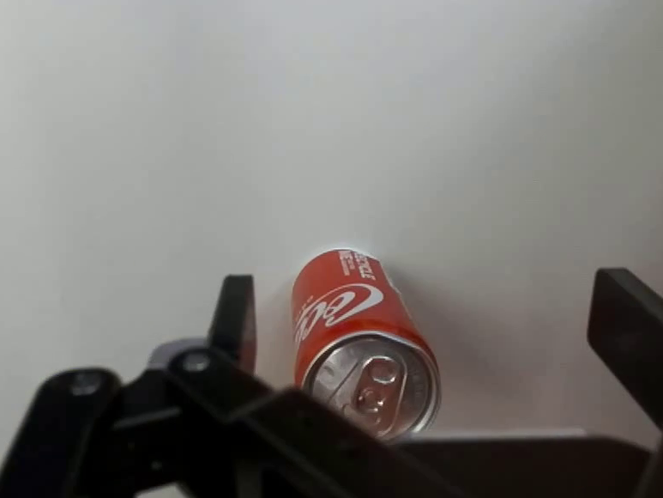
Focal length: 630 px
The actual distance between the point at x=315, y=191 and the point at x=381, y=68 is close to 0.07 metres.
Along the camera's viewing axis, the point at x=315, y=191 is 0.32 metres out.
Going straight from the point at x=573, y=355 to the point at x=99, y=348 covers 0.26 metres.
